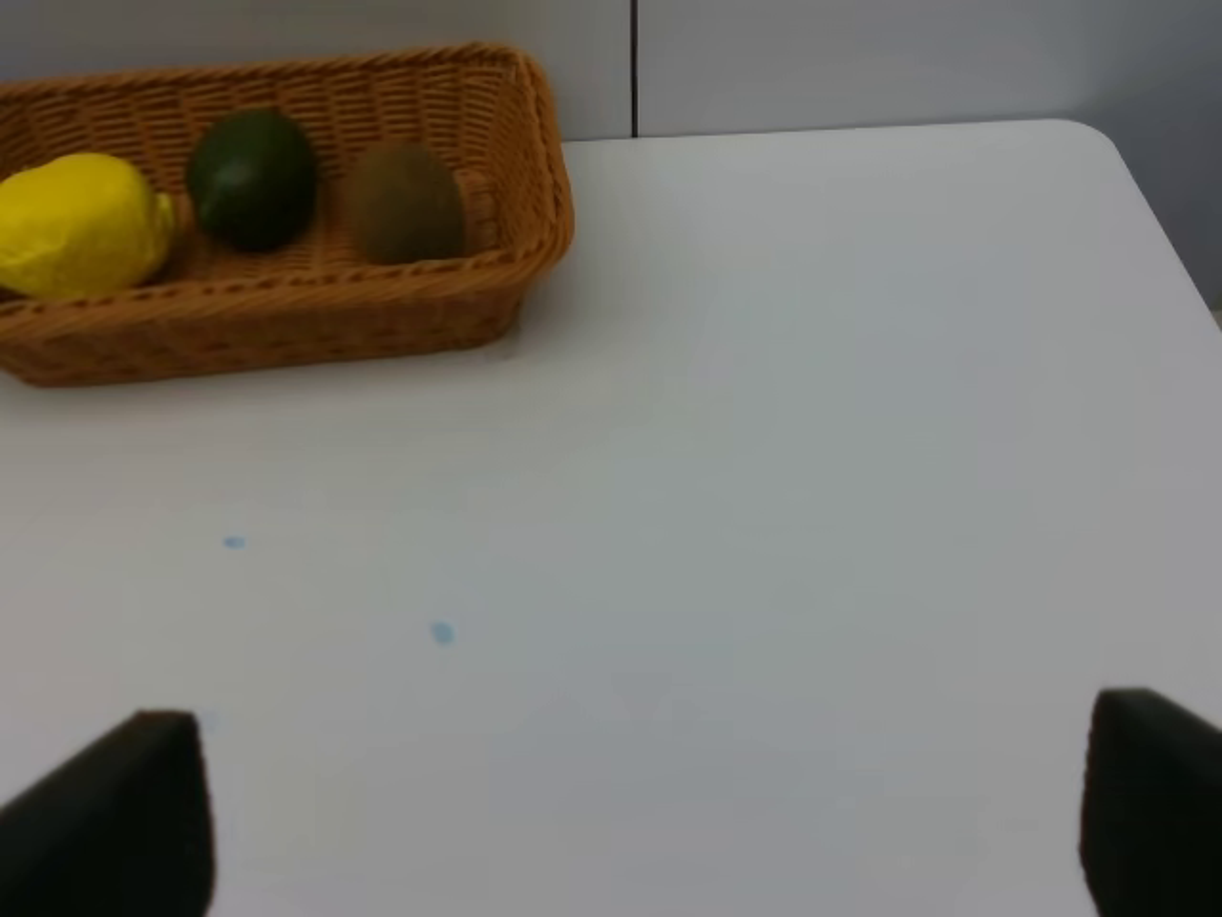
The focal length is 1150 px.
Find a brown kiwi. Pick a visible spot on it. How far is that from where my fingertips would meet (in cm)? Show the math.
Where the fingertips would meet: at (656, 761), depth ≈ 12.0 cm
Brown kiwi: at (403, 205), depth ≈ 53.3 cm
Forward = object depth - fingertip depth = 53.3 - 12.0 = 41.3 cm
Right of the fingertips ≈ -10.0 cm
Down from the fingertips ≈ -15.1 cm
Total distance = √(forward² + right² + down²) = √(41.3² + (-10.0)² + (-15.1)²) = 45.1 cm
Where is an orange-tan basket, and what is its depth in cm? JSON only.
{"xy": [285, 321], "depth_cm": 51.1}
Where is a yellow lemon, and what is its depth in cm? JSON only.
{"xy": [75, 224], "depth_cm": 51.9}
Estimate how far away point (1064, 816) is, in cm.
39.7
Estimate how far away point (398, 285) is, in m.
0.488
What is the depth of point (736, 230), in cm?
62.6
